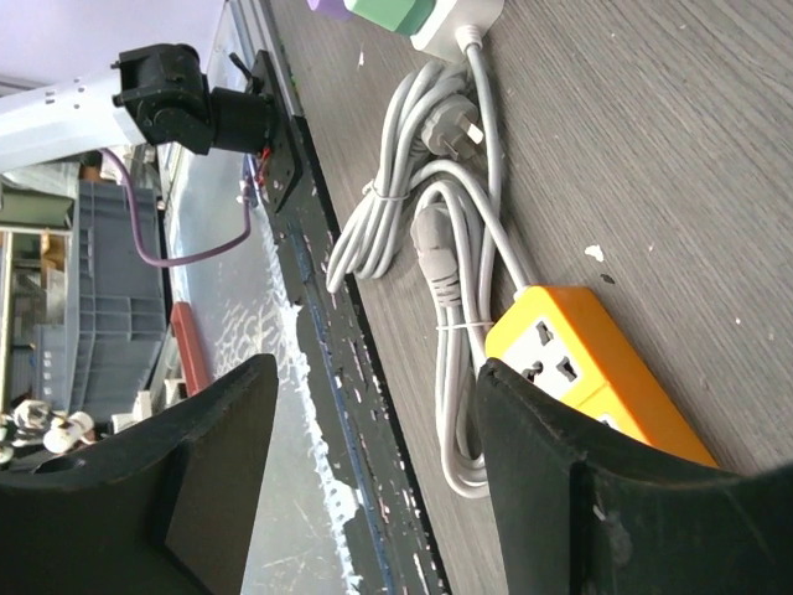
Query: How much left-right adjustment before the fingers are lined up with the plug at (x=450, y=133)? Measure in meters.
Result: Right 0.041 meters.
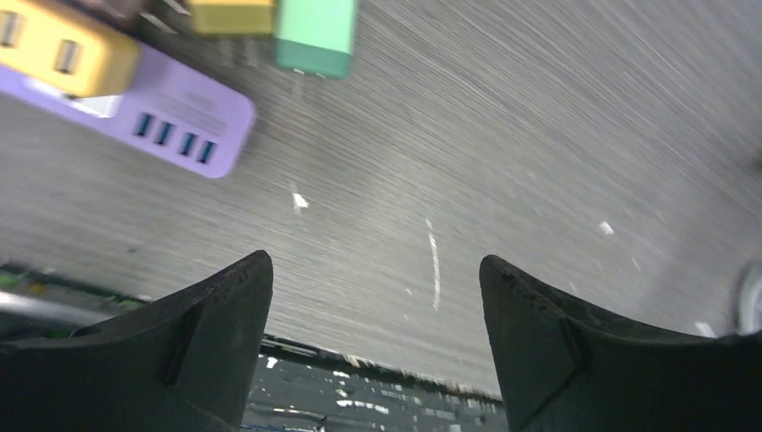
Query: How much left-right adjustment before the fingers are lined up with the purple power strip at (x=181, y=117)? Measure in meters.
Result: Left 0.100 meters.
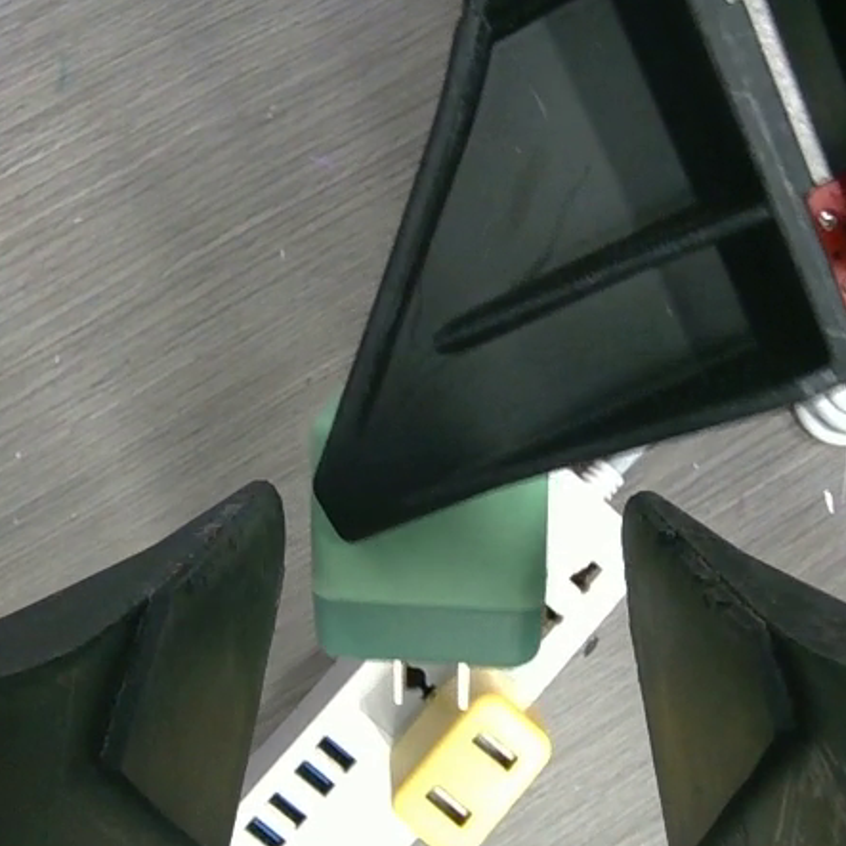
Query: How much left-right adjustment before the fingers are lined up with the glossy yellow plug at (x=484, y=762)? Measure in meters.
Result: Right 0.008 meters.
